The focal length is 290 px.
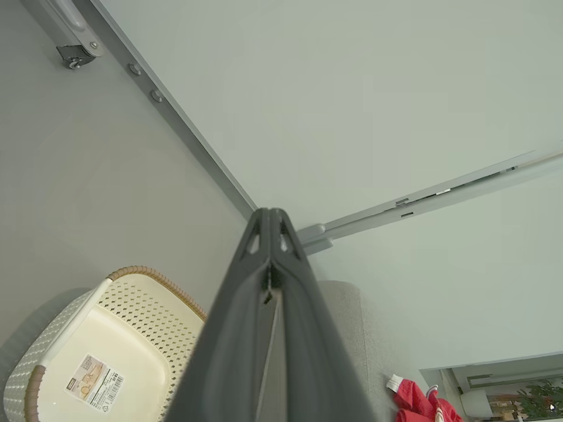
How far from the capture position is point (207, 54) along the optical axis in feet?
2.141

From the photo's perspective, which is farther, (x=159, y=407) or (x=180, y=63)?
(x=180, y=63)

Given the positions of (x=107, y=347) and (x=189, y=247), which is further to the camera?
(x=189, y=247)

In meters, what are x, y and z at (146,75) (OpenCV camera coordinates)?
(-0.364, -0.369, 0.740)

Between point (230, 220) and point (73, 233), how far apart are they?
18.50 inches

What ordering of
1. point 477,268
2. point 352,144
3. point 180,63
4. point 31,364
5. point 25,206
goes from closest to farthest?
point 31,364
point 25,206
point 180,63
point 352,144
point 477,268

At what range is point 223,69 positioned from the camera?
0.672m

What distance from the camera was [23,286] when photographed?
0.396m

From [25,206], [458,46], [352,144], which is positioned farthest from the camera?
[352,144]

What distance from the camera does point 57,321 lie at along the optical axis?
1.201 feet

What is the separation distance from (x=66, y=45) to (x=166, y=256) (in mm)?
493

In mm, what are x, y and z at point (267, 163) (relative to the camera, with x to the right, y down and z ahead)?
(-39, -136, 823)

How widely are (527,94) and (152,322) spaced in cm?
90.4

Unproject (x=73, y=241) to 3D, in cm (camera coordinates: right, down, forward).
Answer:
(-36.5, 5.5, 47.8)

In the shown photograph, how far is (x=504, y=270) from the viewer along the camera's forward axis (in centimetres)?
97.4

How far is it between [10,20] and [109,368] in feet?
2.222

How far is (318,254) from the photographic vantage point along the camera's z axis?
1029 mm

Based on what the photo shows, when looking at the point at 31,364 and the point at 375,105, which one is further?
the point at 375,105

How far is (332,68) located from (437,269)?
2.466 ft

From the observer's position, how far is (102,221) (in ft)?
1.759

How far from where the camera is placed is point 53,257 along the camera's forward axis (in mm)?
444

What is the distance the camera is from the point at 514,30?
1.852 feet

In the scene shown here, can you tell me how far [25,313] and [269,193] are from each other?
0.640m
